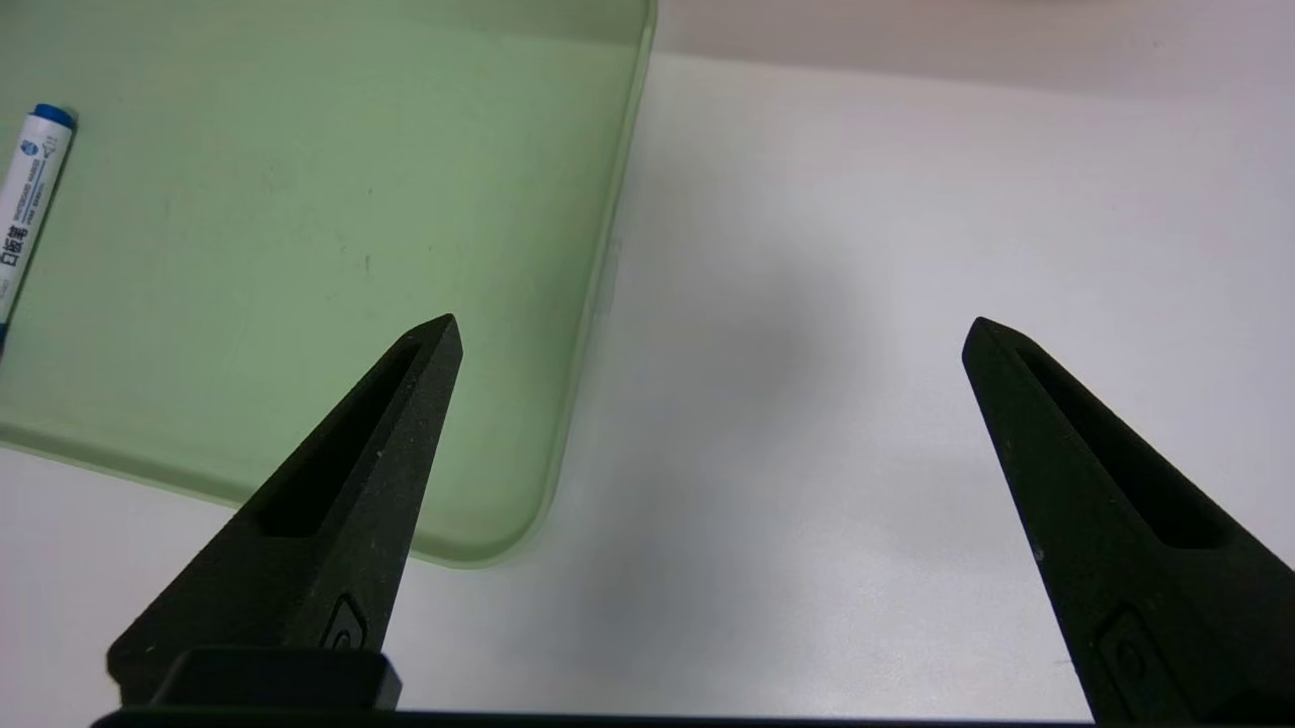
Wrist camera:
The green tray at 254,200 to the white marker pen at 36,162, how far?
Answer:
109 mm
